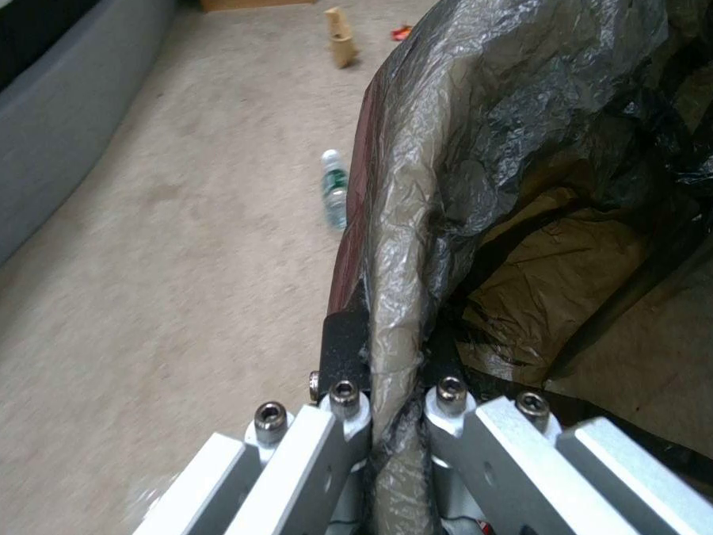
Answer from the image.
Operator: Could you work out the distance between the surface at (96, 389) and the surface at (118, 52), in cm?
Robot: 57 cm
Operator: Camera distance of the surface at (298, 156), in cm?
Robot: 70 cm
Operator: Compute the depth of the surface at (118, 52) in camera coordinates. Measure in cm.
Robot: 77 cm
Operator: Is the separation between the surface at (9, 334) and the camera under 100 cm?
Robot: Yes
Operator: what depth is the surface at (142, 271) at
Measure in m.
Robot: 0.55 m
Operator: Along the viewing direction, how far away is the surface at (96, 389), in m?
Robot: 0.46 m
